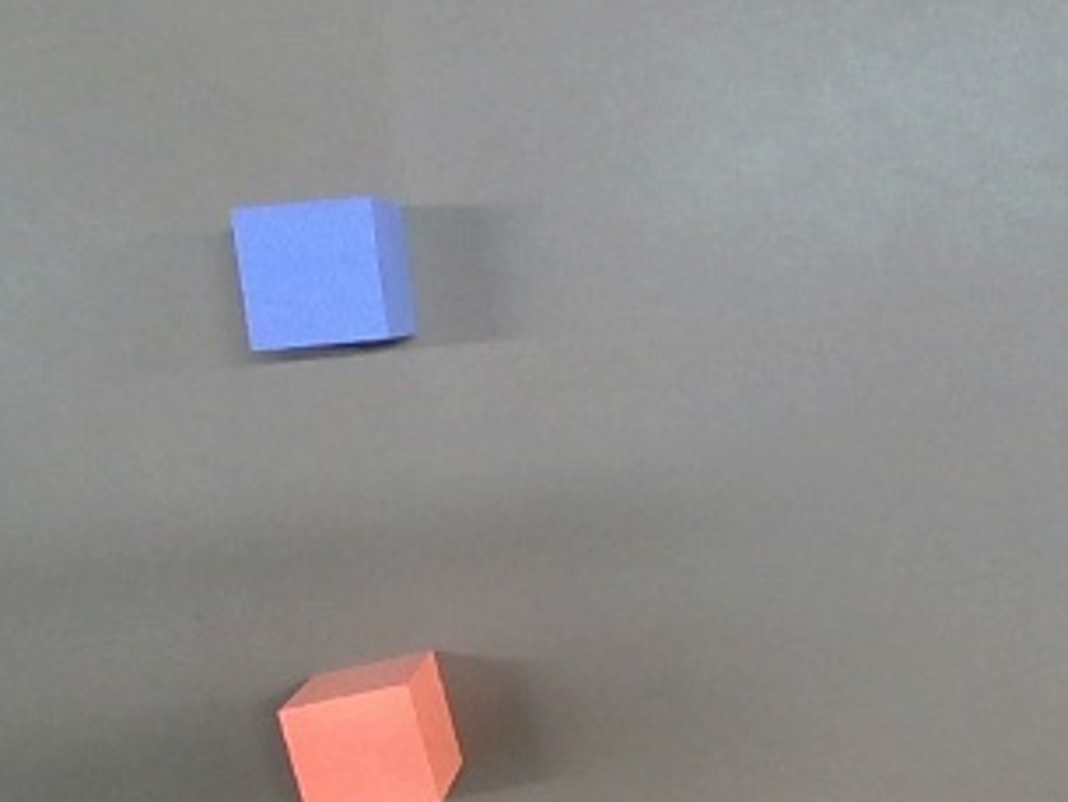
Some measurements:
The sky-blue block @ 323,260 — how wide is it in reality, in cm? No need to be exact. Around 7 centimetres
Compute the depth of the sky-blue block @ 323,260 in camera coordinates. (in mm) Around 570 millimetres
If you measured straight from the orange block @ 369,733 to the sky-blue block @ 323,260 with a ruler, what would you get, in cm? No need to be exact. Around 21 centimetres
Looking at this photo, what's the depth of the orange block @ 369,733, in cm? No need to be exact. Around 61 centimetres
